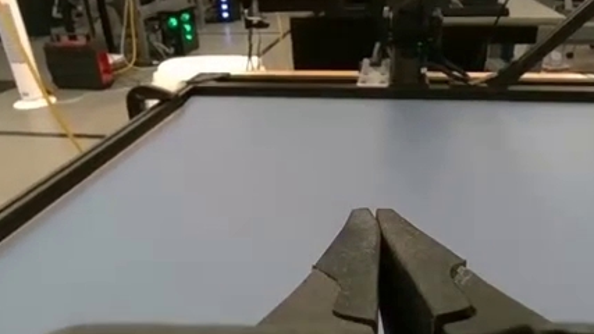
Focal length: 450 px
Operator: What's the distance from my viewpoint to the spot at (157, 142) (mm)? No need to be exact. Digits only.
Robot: 621
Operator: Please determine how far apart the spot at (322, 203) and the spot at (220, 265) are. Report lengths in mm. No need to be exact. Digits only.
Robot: 123
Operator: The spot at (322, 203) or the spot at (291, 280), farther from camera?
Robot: spot at (322, 203)
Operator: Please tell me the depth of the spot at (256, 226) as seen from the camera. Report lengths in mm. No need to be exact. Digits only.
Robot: 423
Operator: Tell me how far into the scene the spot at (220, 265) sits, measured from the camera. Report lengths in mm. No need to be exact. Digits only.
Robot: 373
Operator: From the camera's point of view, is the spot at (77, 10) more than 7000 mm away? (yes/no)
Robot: No
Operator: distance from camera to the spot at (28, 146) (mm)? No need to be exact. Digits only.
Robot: 2844
